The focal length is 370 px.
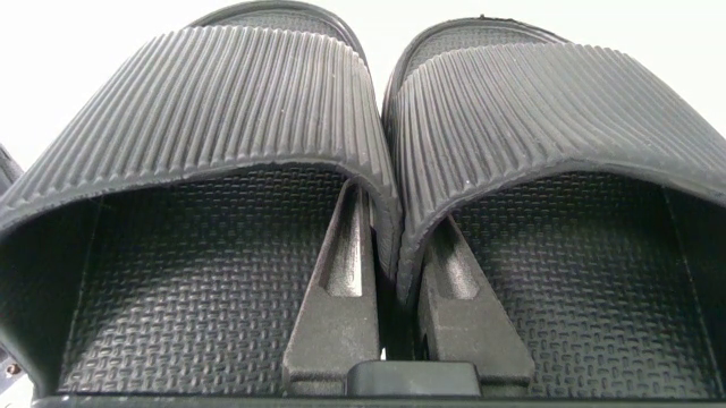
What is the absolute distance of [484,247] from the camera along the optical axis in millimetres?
104

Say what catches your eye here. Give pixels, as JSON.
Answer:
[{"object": "black slippers", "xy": [227, 147]}]

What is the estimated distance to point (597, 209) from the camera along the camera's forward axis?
10.8 cm

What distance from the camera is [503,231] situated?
10.6 centimetres

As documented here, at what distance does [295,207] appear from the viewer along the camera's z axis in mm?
109

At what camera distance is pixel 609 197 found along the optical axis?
4.34 inches

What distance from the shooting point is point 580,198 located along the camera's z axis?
11.4 centimetres
